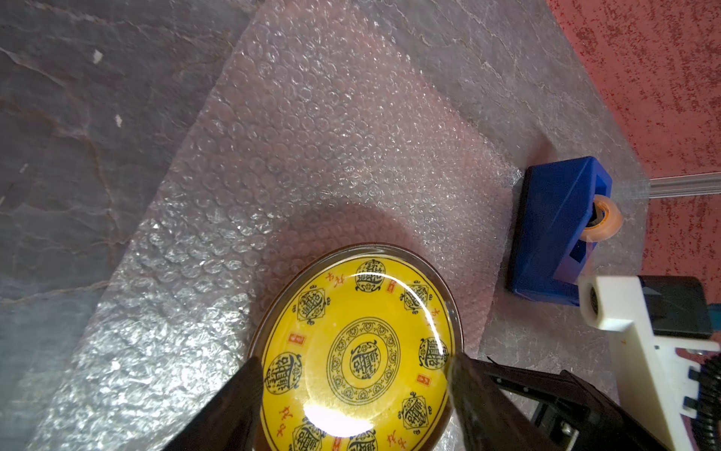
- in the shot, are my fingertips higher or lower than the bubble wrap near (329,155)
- lower
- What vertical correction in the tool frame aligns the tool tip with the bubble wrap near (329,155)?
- up: 45mm
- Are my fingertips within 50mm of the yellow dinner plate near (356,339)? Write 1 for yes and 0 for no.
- 0
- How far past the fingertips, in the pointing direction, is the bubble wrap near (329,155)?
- 126mm
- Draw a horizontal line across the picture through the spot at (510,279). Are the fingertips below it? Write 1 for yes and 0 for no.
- 1
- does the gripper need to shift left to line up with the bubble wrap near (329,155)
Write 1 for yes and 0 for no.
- 1
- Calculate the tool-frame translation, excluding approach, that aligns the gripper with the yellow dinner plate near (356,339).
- left: 1mm; down: 59mm
